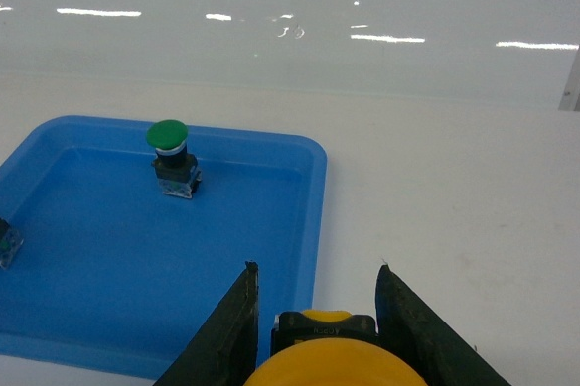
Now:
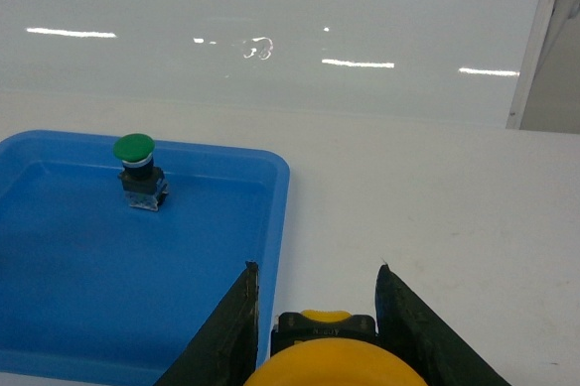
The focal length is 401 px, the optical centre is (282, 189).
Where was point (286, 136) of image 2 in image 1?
[321, 119]
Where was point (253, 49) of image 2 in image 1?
[286, 27]
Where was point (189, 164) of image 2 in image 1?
[222, 149]
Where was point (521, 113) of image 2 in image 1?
[578, 93]
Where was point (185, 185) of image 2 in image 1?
[218, 171]
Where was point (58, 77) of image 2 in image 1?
[88, 60]
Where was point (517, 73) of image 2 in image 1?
[576, 47]
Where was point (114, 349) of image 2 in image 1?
[151, 341]
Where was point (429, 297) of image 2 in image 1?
[476, 293]
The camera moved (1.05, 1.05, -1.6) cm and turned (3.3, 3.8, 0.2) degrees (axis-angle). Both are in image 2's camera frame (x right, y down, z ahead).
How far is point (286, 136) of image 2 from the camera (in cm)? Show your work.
Same point in image 1: (321, 119)
Lens distortion: small
Corrected for the turn = (321, 119) rotated by (-3.3, -3.8, -0.2) degrees = (294, 143)
Disparity in x = 294 - 286 = 8 px, too small to triangulate
Depth by eye: about 53.5 cm
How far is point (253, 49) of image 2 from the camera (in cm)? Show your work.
Same point in image 1: (286, 27)
Lens distortion: small
Corrected for the turn = (286, 27) rotated by (-3.3, -3.8, -0.2) degrees = (259, 53)
Disparity in x = 259 - 253 = 6 px, too small to triangulate
Depth by eye: about 56.8 cm
